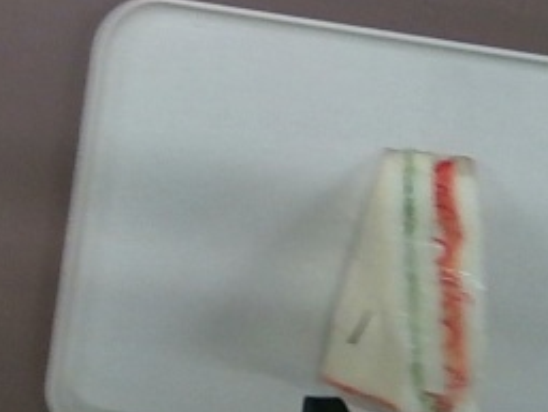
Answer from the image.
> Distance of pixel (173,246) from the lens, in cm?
47.6 cm
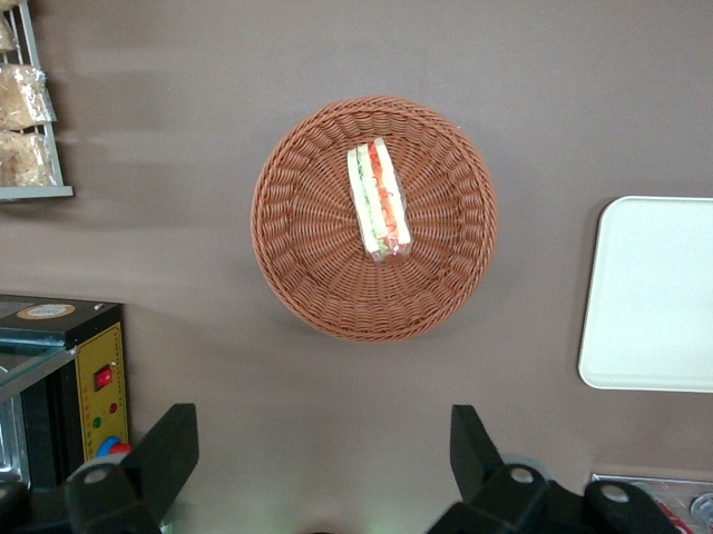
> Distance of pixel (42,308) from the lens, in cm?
55.4 cm
